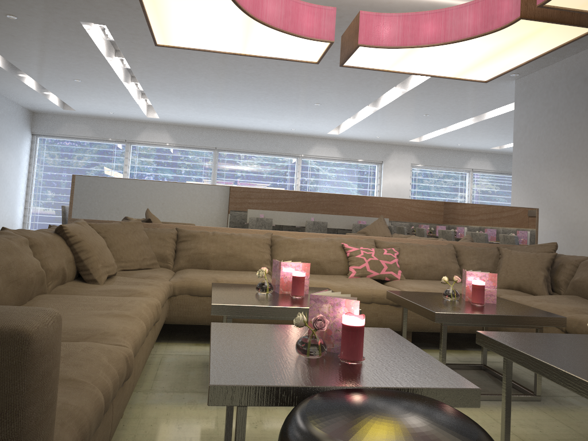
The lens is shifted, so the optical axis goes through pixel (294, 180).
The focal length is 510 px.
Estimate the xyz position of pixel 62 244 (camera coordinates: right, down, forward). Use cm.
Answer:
(-116, 32, 254)

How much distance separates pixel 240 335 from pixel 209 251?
1.94 metres

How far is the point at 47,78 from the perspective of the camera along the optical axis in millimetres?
7057

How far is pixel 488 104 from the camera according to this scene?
6.91 meters

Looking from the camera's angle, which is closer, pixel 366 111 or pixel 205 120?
pixel 366 111

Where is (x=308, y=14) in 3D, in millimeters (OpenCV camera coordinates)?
(90, -1024, 3122)

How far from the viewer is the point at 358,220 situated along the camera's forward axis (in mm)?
4060

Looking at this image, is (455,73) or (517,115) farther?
(517,115)

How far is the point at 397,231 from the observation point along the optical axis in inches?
162

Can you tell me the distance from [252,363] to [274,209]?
104 inches

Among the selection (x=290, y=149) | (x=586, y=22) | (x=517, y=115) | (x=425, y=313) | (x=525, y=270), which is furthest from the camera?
(x=290, y=149)

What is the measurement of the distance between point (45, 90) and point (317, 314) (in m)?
8.21

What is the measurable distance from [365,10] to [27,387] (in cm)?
389

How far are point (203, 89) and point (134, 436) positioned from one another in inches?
228

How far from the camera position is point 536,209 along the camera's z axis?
431 centimetres

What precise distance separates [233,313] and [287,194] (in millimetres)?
1898

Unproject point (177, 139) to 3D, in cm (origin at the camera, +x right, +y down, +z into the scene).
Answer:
(-234, -82, 1023)

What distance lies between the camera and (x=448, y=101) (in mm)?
6890

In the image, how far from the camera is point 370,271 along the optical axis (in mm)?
3578

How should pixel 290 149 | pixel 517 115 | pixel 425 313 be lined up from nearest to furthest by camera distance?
pixel 425 313 → pixel 517 115 → pixel 290 149

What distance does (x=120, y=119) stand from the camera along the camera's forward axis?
32.8ft

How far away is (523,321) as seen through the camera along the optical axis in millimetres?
2358

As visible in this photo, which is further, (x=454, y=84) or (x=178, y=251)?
(x=454, y=84)
